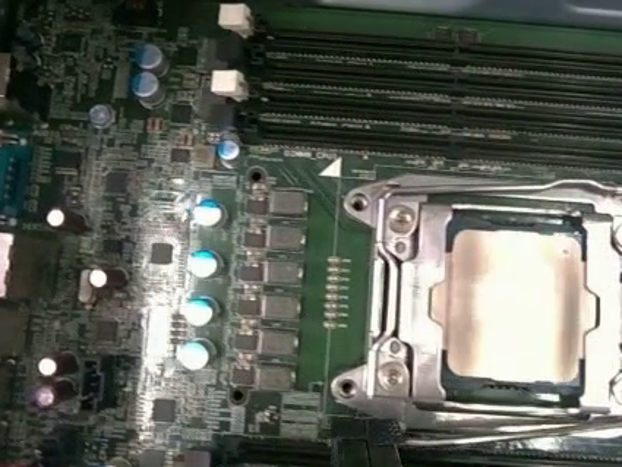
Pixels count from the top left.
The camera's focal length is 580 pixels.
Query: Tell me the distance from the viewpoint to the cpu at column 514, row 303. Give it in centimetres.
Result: 17.0 cm.
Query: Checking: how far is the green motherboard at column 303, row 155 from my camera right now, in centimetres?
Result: 18.4 cm.
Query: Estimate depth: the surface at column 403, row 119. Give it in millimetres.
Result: 182 mm.
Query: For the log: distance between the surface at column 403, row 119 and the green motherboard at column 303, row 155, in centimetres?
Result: 3.4 cm.
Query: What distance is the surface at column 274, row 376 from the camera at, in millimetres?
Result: 170 mm.
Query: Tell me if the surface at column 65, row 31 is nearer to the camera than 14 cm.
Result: No.
